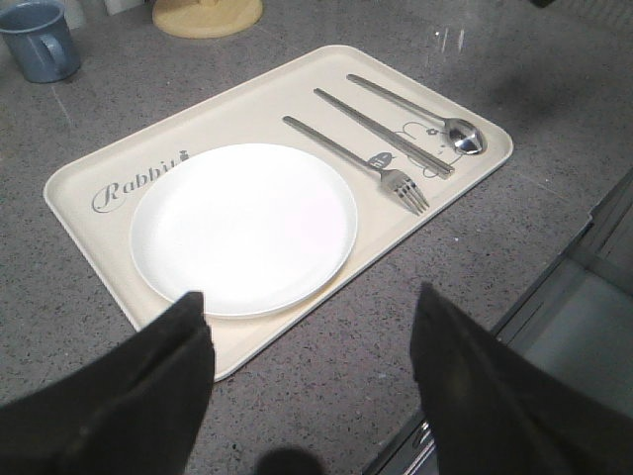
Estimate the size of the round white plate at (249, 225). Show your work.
Physical span ~ 18.1 cm
Edges: (131, 230), (356, 230)
Span in pixels = 356 - 131 = 225 px
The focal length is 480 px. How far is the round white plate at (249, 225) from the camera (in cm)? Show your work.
Depth = focal length * physical span / span in pixels = 480 * 18.1 / 225 = 38.6 cm
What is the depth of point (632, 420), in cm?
6.8
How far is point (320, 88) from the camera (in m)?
0.549
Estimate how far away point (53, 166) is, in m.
0.472
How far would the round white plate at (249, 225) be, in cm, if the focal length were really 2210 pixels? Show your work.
Depth = focal length * physical span / span in pixels = 2210 * 18.1 / 225 = 177.8 cm
